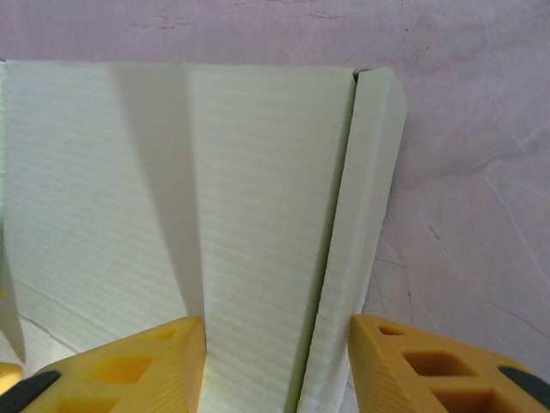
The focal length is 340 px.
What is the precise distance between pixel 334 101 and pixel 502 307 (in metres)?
0.077

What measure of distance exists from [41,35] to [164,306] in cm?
18.8

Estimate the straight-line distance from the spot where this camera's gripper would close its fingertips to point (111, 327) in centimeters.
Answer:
5.7

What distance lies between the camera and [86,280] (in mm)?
114

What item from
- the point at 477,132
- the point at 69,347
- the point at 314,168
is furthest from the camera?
the point at 69,347

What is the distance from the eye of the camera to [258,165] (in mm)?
80

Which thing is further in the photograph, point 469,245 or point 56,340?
point 56,340

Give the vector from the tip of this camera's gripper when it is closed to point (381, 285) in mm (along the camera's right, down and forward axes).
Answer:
(35, -10, 18)

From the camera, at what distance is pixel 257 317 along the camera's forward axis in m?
0.083

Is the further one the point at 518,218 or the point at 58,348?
the point at 58,348

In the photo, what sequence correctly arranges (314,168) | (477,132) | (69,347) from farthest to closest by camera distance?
(69,347), (477,132), (314,168)

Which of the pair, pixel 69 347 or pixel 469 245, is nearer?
pixel 469 245

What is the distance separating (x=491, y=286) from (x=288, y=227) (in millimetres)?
65

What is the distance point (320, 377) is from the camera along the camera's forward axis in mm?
79

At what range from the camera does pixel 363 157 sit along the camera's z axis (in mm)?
70

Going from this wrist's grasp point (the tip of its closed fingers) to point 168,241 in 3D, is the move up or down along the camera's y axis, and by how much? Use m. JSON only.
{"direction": "up", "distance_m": 0.026}

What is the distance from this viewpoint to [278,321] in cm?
8.1

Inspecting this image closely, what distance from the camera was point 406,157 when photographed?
10.6 centimetres

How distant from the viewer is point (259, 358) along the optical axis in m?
0.083

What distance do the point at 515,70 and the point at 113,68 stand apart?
0.377 feet

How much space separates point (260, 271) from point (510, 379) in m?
0.052

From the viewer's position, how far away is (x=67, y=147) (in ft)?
0.373

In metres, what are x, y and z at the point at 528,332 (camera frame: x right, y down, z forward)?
(0.071, 0.035, 0.093)

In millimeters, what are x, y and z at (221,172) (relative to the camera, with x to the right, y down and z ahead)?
(-12, -9, 85)

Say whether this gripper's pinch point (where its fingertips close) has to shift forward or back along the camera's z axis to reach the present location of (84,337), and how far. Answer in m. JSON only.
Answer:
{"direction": "forward", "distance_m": 0.024}

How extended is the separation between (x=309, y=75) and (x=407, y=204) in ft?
0.181

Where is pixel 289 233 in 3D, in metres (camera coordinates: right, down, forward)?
(0.004, 0.006, 0.078)
